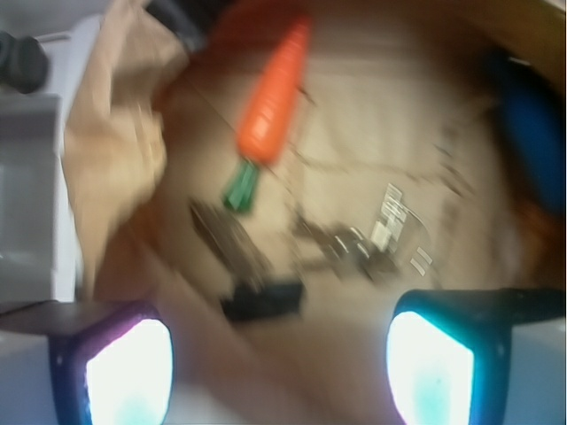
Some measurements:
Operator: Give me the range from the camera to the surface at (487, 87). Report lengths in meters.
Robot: 0.189 meters.
